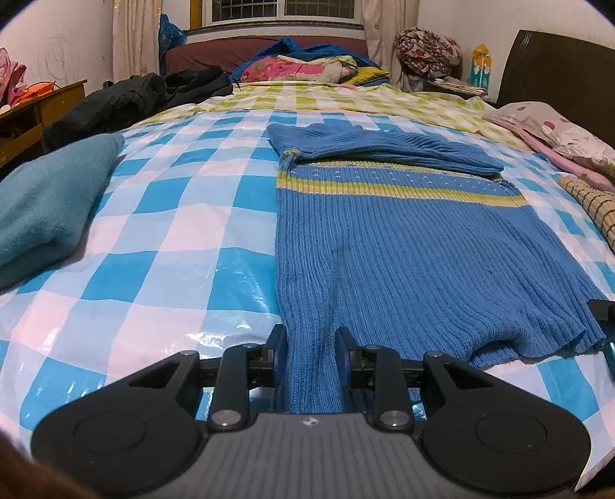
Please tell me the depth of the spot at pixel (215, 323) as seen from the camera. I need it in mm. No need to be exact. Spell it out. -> one hundred sixty-seven millimetres
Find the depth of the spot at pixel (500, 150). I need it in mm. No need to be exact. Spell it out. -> six hundred one millimetres
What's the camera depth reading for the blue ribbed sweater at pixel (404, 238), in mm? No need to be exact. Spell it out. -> two hundred thirty-six millimetres
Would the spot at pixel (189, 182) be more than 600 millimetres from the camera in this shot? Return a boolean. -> false
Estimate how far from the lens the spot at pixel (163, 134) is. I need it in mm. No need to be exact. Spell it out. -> four hundred eighty-three millimetres
